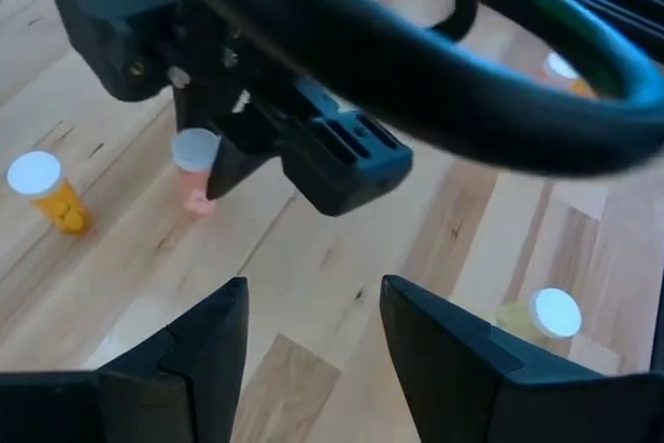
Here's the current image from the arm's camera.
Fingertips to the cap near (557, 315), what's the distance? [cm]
17.7 centimetres
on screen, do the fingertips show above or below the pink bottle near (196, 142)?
below
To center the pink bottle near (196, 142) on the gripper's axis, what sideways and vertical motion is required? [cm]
left: 5.5 centimetres and up: 2.4 centimetres
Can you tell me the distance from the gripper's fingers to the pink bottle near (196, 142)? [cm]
13.7 centimetres
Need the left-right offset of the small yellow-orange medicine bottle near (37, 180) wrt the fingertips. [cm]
left: 13.9 centimetres
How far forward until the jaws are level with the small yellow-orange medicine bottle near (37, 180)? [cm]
10.9 centimetres
